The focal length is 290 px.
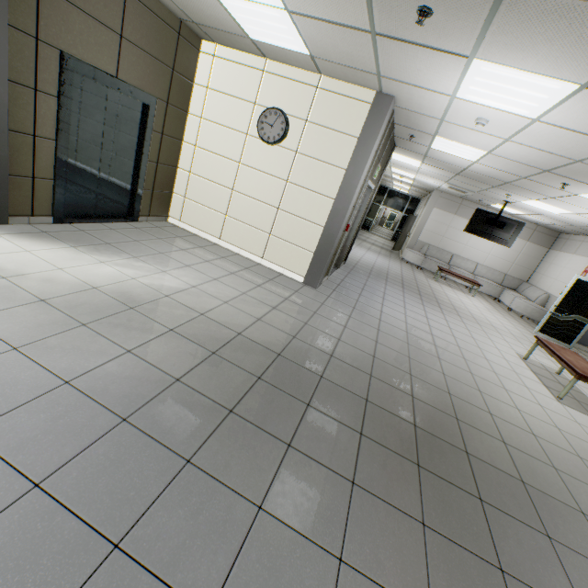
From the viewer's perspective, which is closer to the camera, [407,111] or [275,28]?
[275,28]

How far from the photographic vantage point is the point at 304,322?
4.07 m

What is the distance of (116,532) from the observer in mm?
1364

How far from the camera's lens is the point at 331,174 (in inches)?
197

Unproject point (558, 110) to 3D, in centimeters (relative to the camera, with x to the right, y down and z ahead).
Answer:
(284, -197, 316)

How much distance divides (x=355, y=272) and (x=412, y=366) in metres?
4.30

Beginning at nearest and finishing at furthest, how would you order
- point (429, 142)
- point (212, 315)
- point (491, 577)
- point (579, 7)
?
point (491, 577) < point (579, 7) < point (212, 315) < point (429, 142)

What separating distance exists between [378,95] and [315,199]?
1.79 metres

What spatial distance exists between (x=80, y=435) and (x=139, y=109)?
16.6 ft

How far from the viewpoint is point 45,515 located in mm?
1332

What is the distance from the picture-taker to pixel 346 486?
2.00 m

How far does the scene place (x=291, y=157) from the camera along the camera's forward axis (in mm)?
5152

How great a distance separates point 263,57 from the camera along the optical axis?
488 cm

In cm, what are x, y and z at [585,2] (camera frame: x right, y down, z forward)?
(183, -183, 184)

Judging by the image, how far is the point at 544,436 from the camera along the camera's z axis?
3.51 metres

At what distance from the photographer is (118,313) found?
284 centimetres

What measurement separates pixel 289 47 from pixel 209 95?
76.1 inches

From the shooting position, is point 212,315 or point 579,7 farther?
point 212,315

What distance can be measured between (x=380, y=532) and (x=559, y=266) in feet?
42.8

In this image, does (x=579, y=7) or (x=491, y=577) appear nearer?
(x=491, y=577)

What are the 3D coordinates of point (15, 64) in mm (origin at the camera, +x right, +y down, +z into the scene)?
(-2990, -2458, 3152)

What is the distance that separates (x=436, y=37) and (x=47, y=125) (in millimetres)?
4479

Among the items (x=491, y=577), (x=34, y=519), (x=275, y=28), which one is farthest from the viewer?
(x=275, y=28)
